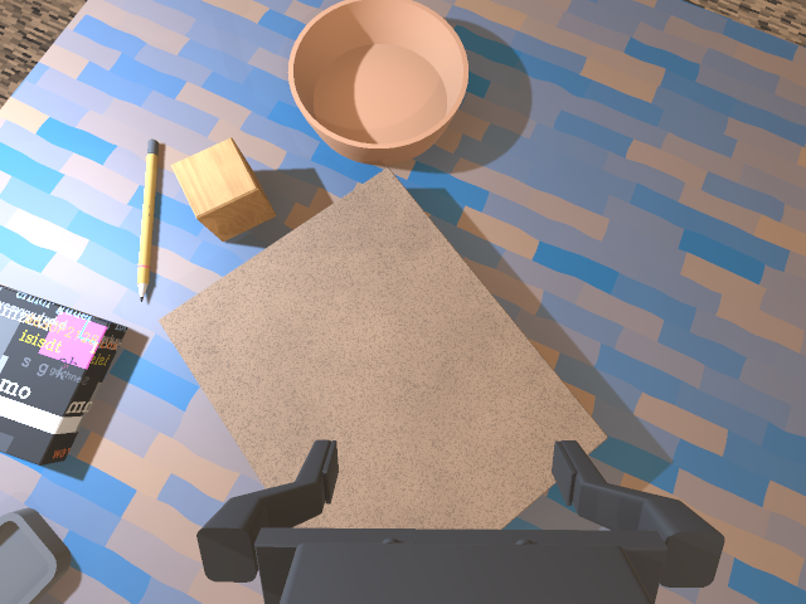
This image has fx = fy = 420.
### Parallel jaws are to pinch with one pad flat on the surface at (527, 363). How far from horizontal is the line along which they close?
90 deg

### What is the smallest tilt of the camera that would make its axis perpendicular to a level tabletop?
13 deg

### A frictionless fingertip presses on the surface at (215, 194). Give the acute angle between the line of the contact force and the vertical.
0 deg

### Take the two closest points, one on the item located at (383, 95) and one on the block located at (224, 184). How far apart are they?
0.06 metres

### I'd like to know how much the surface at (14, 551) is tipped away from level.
0 deg

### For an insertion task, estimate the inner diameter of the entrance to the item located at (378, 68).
0.14 metres

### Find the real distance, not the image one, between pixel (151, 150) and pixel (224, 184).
0.11 metres

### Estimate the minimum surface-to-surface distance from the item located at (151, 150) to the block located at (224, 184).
0.04 metres

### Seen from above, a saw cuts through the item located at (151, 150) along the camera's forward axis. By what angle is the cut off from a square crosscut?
86 deg

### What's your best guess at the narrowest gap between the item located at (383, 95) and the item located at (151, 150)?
0.13 metres

